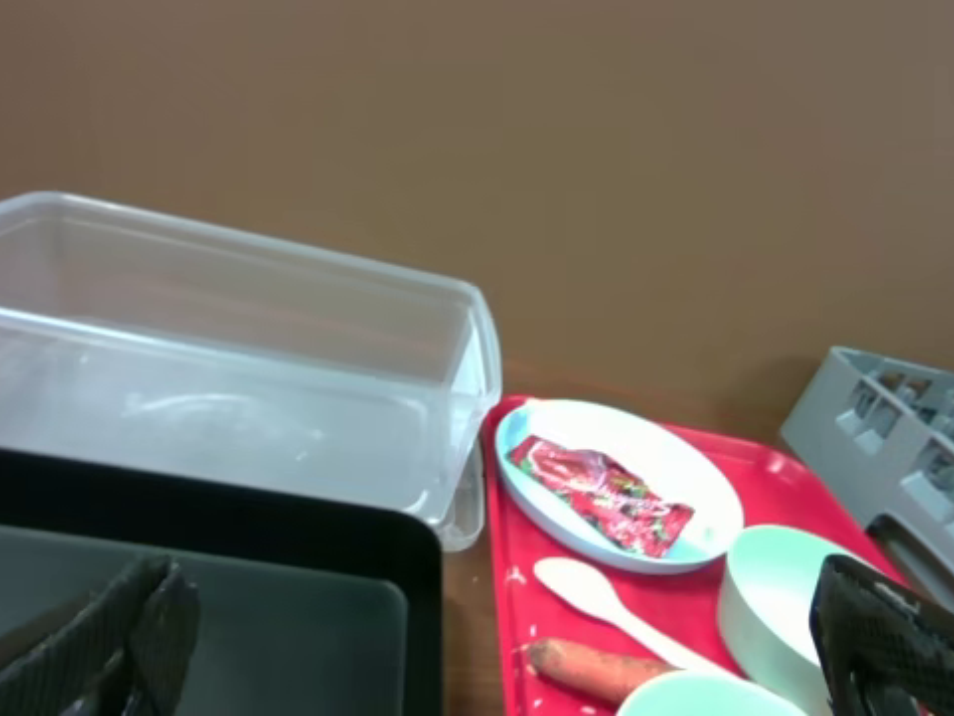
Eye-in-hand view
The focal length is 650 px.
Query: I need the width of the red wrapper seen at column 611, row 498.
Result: ~1.7 inches
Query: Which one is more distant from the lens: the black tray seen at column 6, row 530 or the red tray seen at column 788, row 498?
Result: the red tray
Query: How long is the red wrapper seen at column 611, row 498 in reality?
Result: ~5.0 inches
